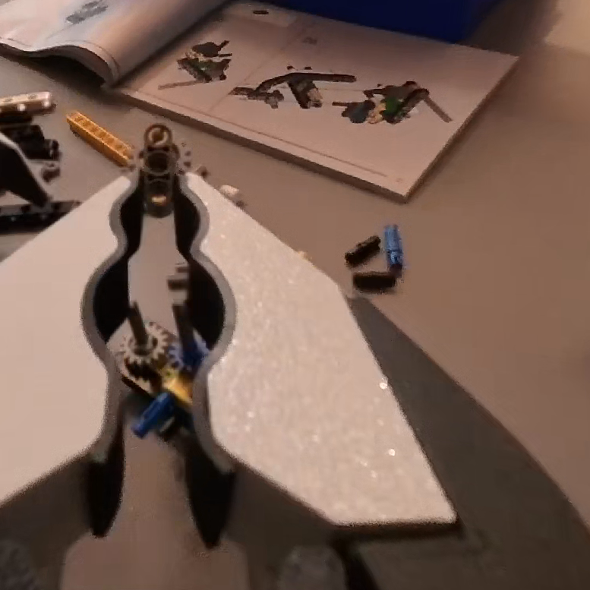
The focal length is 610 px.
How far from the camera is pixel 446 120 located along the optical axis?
31.5 cm

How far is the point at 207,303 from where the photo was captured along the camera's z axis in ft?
0.340

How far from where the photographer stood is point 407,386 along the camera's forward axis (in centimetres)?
8.6

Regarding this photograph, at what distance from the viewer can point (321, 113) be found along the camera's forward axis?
32.2cm

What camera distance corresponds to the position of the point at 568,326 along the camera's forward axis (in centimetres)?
24.5

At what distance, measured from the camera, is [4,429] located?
69mm

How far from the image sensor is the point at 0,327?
81 millimetres

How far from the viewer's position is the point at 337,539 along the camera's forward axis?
6.8 centimetres

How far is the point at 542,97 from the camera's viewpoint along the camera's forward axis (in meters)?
0.329
